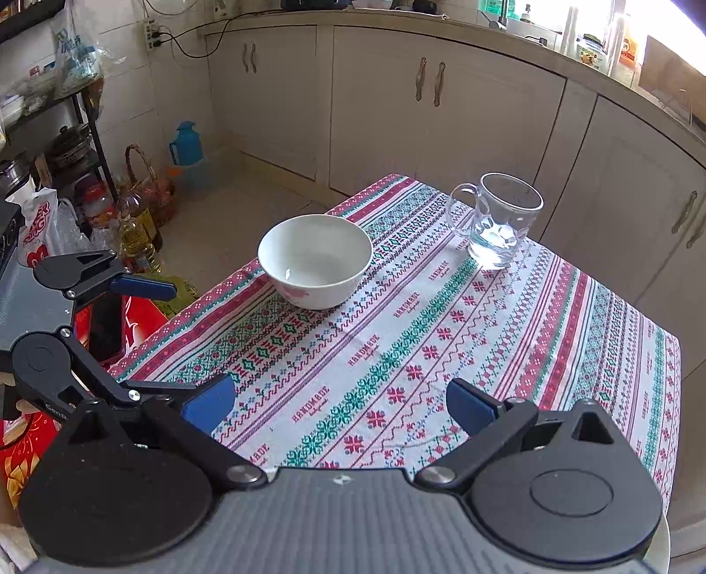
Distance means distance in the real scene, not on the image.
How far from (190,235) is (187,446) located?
1.389 meters

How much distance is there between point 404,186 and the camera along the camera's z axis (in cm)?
49.2

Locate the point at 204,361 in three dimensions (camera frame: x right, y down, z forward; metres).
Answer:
(-0.128, 0.054, 0.286)

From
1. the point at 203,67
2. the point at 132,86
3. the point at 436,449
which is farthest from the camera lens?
the point at 203,67

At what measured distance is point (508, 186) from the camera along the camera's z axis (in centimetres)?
35.0

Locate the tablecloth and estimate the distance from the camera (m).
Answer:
(441, 331), 0.316 m

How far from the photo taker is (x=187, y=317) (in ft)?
1.051

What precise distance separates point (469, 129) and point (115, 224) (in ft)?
4.204

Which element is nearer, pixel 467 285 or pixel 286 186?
pixel 467 285

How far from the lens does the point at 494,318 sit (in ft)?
1.073

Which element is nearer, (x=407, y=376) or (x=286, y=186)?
(x=407, y=376)

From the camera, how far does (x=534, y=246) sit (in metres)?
0.412

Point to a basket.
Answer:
(146, 177)

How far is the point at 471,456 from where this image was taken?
63 mm

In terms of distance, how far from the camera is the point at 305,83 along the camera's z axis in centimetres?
103.8

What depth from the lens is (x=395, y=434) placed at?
247 mm

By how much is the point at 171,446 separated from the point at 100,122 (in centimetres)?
166.3

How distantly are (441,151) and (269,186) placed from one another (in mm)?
909

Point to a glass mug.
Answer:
(499, 221)

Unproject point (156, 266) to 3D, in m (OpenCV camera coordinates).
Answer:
(-0.694, -0.140, 1.092)
